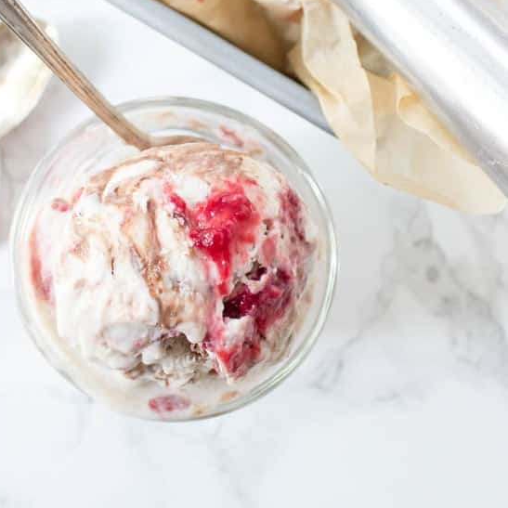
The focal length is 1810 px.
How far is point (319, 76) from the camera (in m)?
0.51
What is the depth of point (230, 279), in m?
0.47
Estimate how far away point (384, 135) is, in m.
0.50
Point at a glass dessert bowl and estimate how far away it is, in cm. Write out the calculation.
Pixel: (175, 261)
Edges: (15, 265), (334, 258)
Size in the image = sqrt((334 - 15)^2 + (265 - 258)^2) = 319 px
Physical size ≈ 8.5 cm
Depth = focal length * physical size / size in the image = 1810 * 8.5 / 319 = 48.2 cm
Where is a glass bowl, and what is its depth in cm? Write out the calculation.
Pixel: (111, 150)
Edges: (59, 148), (314, 343)
Size in the image = sqrt((314 - 59)^2 + (343 - 148)^2) = 321 px
Physical size ≈ 9.1 cm
Depth = focal length * physical size / size in the image = 1810 * 9.1 / 321 = 51.3 cm
